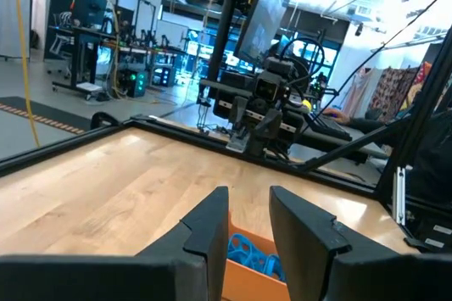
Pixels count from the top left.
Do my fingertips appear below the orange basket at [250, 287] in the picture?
no
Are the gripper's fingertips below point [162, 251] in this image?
no
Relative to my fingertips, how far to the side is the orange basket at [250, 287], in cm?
1.7 centimetres to the right
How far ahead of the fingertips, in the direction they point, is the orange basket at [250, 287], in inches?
4.9 inches
